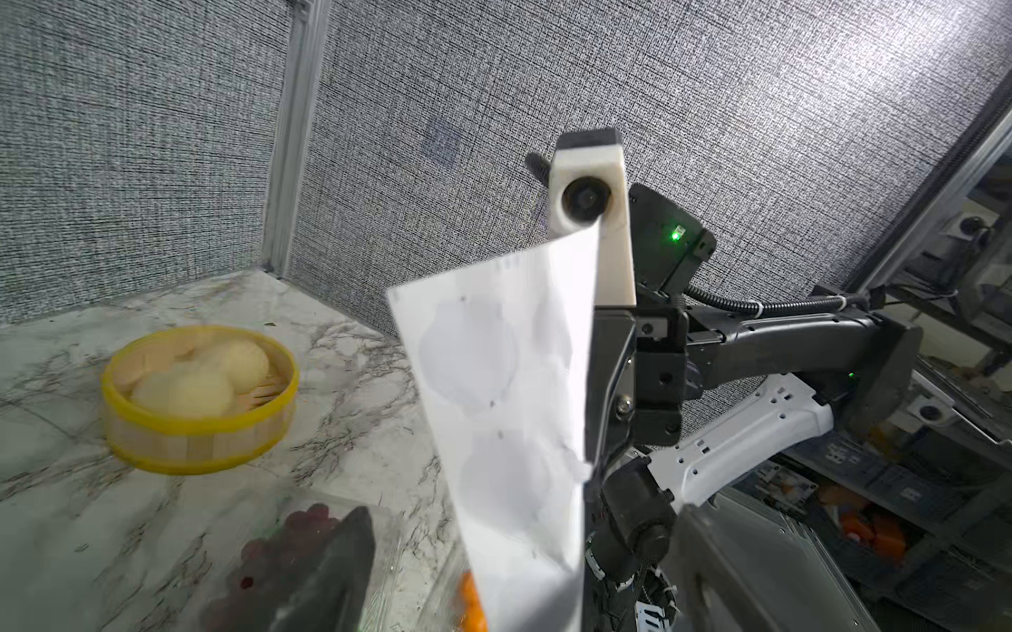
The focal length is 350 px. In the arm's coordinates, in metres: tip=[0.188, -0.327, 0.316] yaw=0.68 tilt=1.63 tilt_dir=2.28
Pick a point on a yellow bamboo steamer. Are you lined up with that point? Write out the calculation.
Yellow bamboo steamer: at (198, 446)
Going straight down, the gripper lands at: (518, 521)
Offset right in the picture ≈ -0.221 m
Offset up in the picture ≈ 0.201 m
Picture right, in the arm's axes = (cos(yaw), sin(yaw)) = (cos(0.68), sin(0.68)) = (0.778, 0.629)
Picture up, in the arm's axes = (-sin(yaw), cos(yaw)) = (-0.629, 0.778)
Move = offset right * picture right + offset up * picture up = -0.221 * (0.778, 0.629) + 0.201 * (-0.629, 0.778) = (-0.298, 0.017) m
Target = tip + move = (0.188, -0.327) + (-0.298, 0.017) = (-0.110, -0.310) m
Length of the move = sqrt((-0.298)^2 + 0.017^2) = 0.298 m
Lined up (within 0.02 m)? 0.298 >= 0.02, so no
